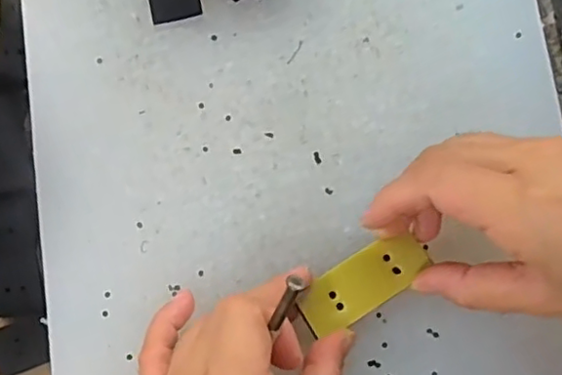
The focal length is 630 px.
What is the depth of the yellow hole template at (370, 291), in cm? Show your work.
Edges: (303, 320), (423, 246)
Real span ~ 6.4 cm
Span in pixels = sqrt((423 - 303)**2 + (320 - 246)**2) = 141 px
Depth = focal length * real span / span in pixels = 630 * 6.4 / 141 = 28.6 cm
